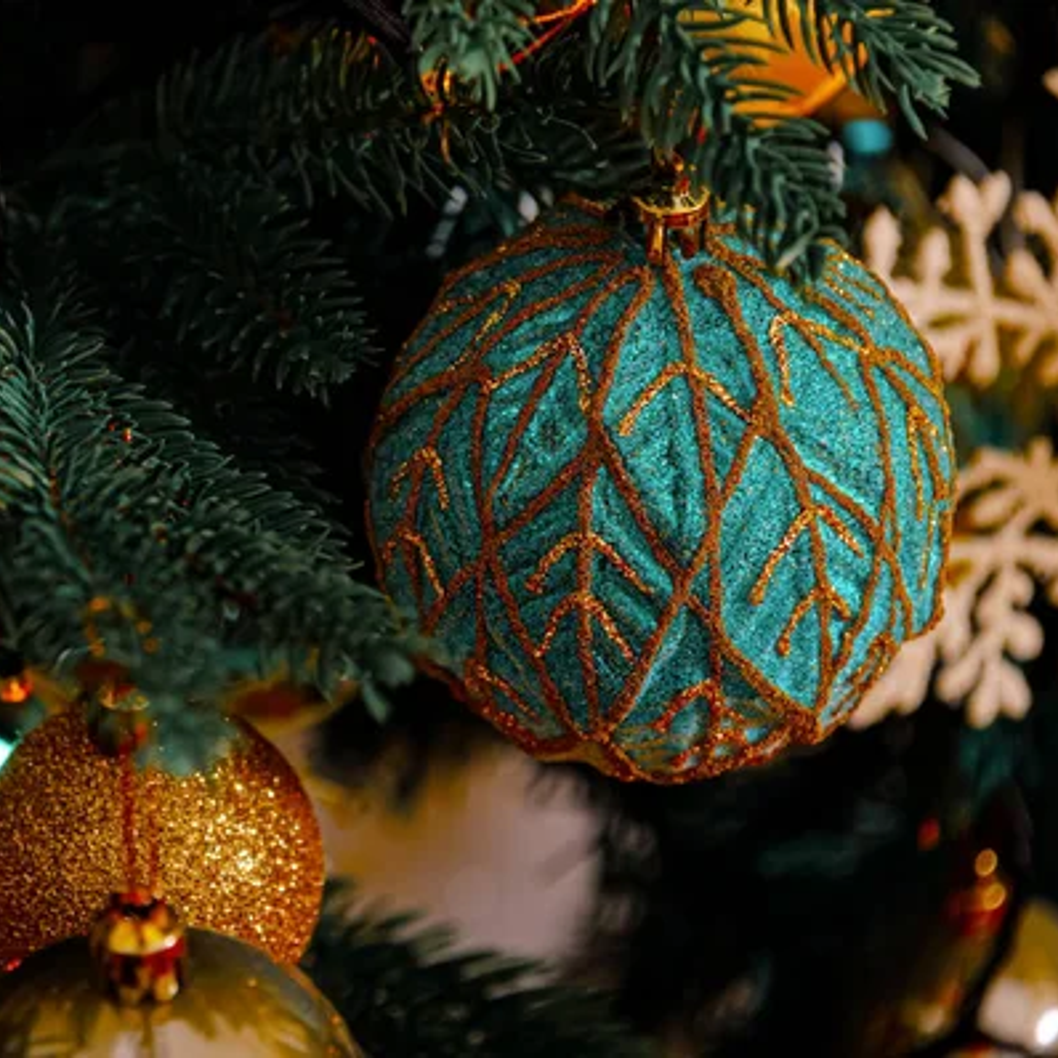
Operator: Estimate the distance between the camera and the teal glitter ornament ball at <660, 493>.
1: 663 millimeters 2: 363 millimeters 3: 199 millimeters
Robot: 2
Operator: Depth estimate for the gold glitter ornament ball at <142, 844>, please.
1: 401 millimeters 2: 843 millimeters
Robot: 1
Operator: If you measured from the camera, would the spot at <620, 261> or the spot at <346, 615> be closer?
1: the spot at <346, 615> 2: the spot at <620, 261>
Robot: 1
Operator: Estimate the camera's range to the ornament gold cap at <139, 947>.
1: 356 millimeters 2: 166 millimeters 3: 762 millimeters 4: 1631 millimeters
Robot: 1
